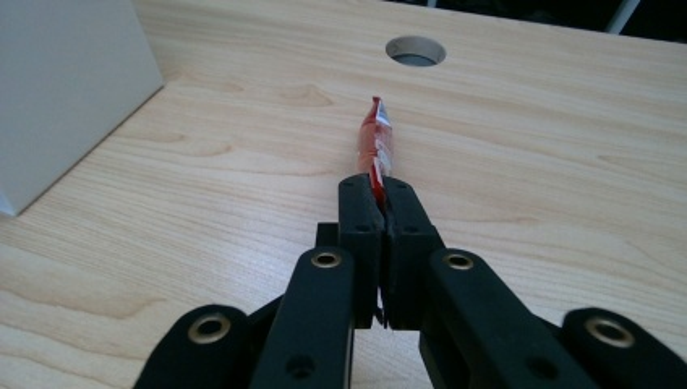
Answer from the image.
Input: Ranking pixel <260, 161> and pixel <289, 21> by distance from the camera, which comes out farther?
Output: Pixel <289, 21>.
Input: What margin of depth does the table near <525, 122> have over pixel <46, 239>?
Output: ~2.4 inches.
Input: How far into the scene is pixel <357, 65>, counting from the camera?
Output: ~10.9 inches.
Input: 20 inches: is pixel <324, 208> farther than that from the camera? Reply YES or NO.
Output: NO.
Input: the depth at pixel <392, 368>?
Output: ~5.5 inches.
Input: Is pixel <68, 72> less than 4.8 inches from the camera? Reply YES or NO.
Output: NO.
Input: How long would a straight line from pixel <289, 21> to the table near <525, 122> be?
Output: ~8.7 inches.
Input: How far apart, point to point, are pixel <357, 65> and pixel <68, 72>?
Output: ~7.3 inches.
